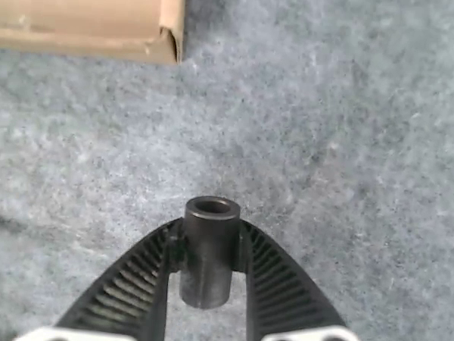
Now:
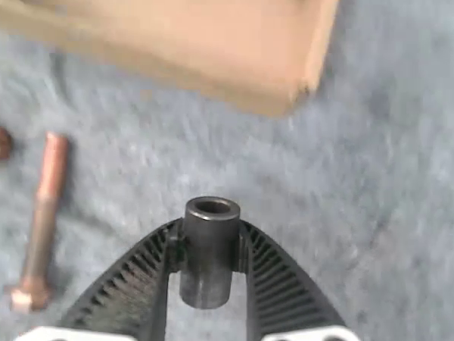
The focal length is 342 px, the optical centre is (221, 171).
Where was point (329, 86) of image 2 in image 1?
[231, 4]
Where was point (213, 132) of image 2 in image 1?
[105, 96]
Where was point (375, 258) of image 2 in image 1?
[315, 197]
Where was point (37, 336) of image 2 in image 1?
on the gripper
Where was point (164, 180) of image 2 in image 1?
[65, 164]
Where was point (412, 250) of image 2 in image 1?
[354, 180]
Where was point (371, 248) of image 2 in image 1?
[308, 186]
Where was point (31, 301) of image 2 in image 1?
out of view
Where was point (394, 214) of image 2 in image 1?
[330, 145]
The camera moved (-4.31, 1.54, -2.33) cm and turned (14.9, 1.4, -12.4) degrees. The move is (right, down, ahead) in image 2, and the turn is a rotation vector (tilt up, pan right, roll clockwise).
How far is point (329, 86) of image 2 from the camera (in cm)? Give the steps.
Match in image 1: (231, 4)
Lens distortion: small
Without the rotation = (231, 4) rotated by (-14.9, -1.4, 12.4) degrees = (246, 108)
Parallax in x = 246 − 329 = -83 px
Pixels from centre = 246 − 221 = 25 px
Depth = (focal length × move right − pixels from centre × move ahead) ÷ parallax = (342 × (-4.31) − 25 × (-2.33)) ÷ (-83) = (-1474.02 − (-58.25)) ÷ (-83) = -1415.77 ÷ (-83) = 17.1 cm
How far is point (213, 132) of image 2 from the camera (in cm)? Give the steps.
Match in image 1: (105, 96)
Lens distortion: small
Without the rotation = (105, 96) rotated by (-14.9, -1.4, 12.4) degrees = (108, 162)
Parallax in x = 108 − 213 = -105 px
Pixels from centre = 108 − 221 = -113 px
Depth = (focal length × move right − pixels from centre × move ahead) ÷ parallax = (342 × (-4.31) − (-113) × (-2.33)) ÷ (-105) = (-1474.02 − 263.29) ÷ (-105) = -1737.31 ÷ (-105) = 16.5 cm
